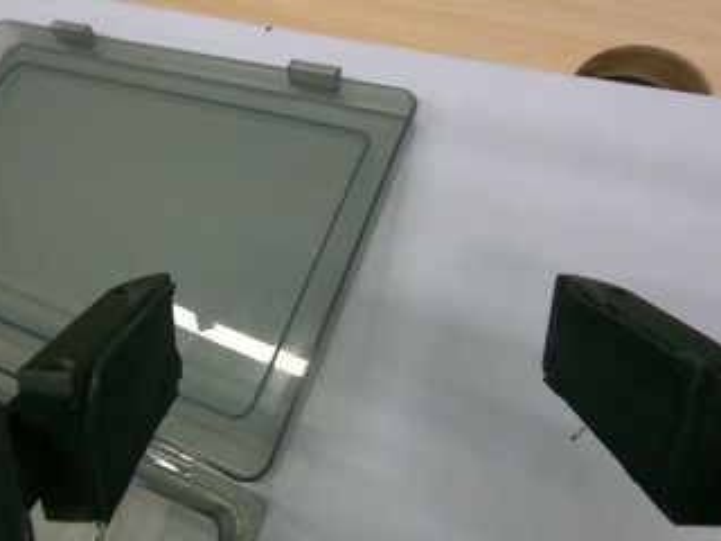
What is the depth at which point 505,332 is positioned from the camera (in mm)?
154

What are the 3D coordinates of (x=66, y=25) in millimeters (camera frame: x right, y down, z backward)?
(-131, -109, -206)

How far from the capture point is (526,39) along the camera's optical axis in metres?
0.212

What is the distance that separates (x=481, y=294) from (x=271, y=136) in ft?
0.311

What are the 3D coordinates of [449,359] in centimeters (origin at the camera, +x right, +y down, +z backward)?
(2.7, 2.7, -15.4)

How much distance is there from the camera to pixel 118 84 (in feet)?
0.651

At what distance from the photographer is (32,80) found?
20.5 centimetres

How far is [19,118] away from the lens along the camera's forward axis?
199 mm

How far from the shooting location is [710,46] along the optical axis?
202 millimetres

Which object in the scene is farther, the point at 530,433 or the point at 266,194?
the point at 266,194

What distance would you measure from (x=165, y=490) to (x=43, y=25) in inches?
8.74

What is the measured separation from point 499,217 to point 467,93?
0.049 meters

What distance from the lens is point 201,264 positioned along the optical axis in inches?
6.65

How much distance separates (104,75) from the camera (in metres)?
0.201

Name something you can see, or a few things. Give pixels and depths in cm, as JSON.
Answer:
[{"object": "lid", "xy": [134, 192], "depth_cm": 18.1}]

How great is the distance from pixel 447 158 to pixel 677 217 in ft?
0.237

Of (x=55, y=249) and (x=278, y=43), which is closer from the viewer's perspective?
(x=55, y=249)

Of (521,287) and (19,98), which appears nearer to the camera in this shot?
(521,287)
